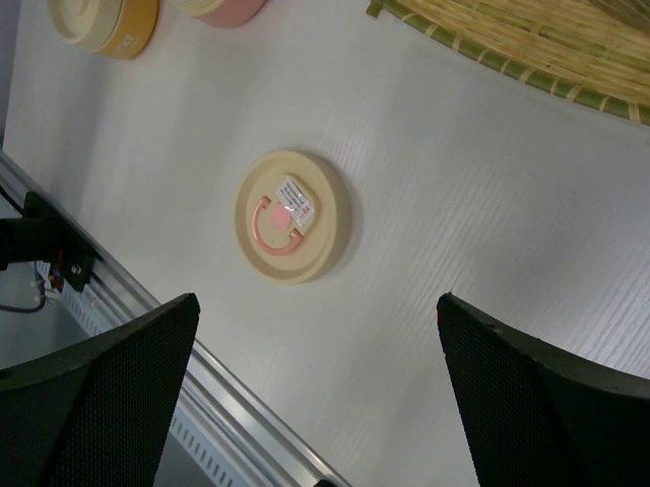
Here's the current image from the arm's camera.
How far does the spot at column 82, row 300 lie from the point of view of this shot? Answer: 0.56 m
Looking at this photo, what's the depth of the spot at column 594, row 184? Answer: 0.23 m
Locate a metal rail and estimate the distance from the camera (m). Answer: column 203, row 406, 0.44 m
